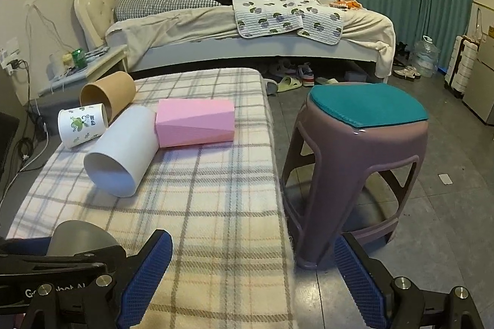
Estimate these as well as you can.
Q: If this photo were rotated 180 degrees, which side would the printed white cup near column 85, row 123 be on, right or left?
A: right
Q: Suppose a toy car drives from the brown cup near column 114, row 91 straight to the photo's right side. Does it have to cross the middle of the photo?
A: yes
